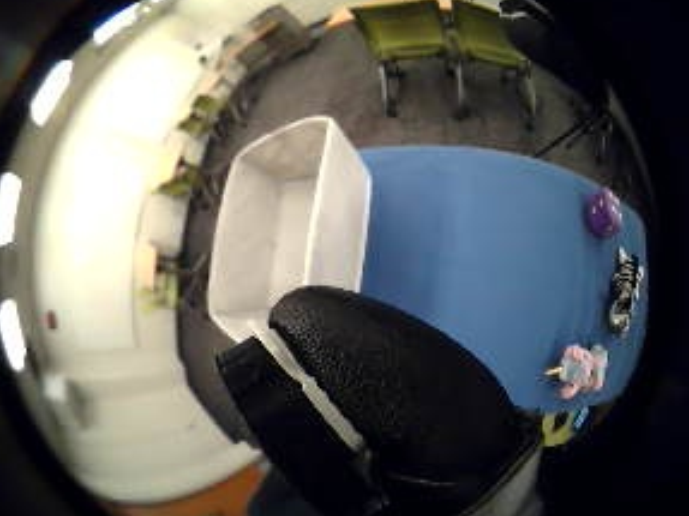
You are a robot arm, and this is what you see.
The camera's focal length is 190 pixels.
Checking: how far is pixel (454, 181) from my camera right now? Answer: 309 mm
What is the depth value of pixel (354, 238)? Answer: 300 mm
Which is the more distant of pixel (438, 169) and pixel (406, 142)? Answer: Pixel (406, 142)
Depth estimate for pixel (392, 279), please. Answer: 339 mm
What's the camera's distance to pixel (440, 190)? Answer: 319 mm
In this picture, how far from the camera is pixel (380, 224)? Answer: 356 mm
Pixel (406, 142) and pixel (392, 279): distance? Answer: 1085 mm
